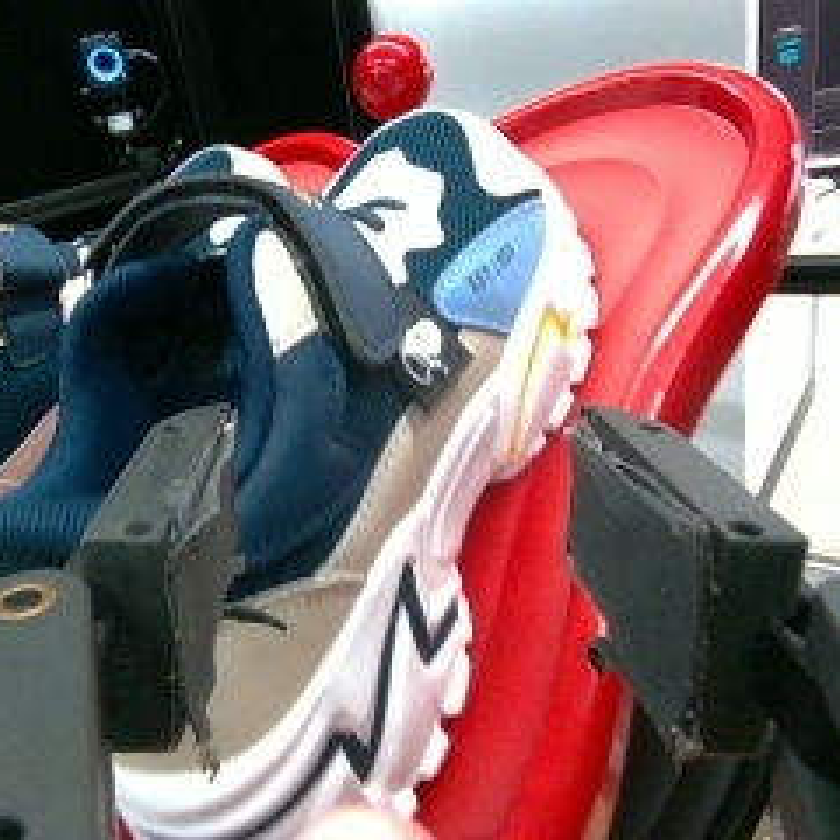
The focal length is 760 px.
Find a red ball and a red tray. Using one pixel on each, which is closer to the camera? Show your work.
Red ball: at (393, 71), depth: about 29.1 cm
Red tray: at (652, 211), depth: about 22.9 cm
Compare the depths: 22.9 < 29.1
Answer: red tray
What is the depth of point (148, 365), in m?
0.183
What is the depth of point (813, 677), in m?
0.061
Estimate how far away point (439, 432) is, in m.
0.170
